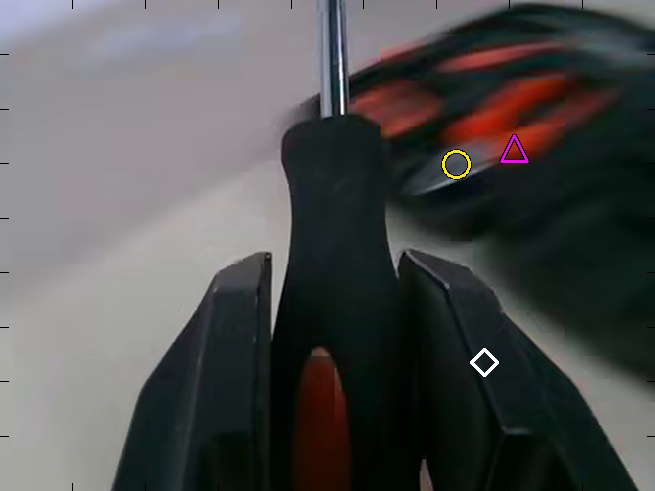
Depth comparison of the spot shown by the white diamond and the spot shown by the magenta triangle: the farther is the spot shown by the magenta triangle.
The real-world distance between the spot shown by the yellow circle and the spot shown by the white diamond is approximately 210mm.
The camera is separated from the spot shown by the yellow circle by 265mm.
